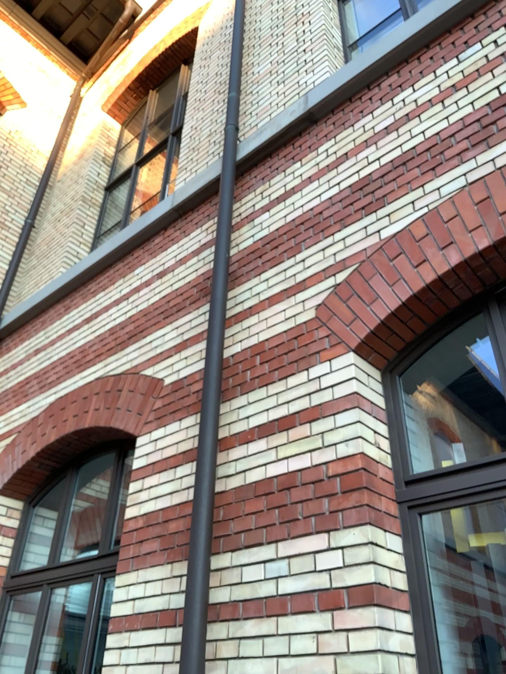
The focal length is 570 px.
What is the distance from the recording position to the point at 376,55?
11.0 ft

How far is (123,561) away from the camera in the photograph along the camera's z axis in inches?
117

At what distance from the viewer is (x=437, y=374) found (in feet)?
9.90

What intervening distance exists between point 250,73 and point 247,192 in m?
1.32

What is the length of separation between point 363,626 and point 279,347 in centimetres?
136

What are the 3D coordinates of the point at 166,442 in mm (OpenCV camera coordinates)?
(-485, 634, 3193)

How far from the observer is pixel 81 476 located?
4.68 meters

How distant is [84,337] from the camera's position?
15.3ft

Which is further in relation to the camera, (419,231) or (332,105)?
(332,105)

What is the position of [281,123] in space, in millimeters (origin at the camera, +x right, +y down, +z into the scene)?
(200, -1375, 3760)

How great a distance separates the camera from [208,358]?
3.18 meters

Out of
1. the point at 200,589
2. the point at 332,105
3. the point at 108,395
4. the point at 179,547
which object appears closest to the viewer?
the point at 200,589

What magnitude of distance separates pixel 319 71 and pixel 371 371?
2518mm

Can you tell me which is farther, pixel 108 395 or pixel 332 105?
pixel 108 395

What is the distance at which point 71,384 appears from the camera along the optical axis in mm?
4375

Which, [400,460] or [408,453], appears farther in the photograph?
[408,453]

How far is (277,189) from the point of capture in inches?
142

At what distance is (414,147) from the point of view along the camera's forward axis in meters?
2.91

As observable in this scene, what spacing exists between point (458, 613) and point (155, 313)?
2614 millimetres

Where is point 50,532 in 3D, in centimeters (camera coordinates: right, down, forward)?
(-163, 163, 457)

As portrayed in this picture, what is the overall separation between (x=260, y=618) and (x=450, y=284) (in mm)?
1606

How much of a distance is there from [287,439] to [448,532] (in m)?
0.78

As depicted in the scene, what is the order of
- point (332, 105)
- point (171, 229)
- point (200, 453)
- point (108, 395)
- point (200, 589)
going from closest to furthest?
point (200, 589) → point (200, 453) → point (332, 105) → point (108, 395) → point (171, 229)
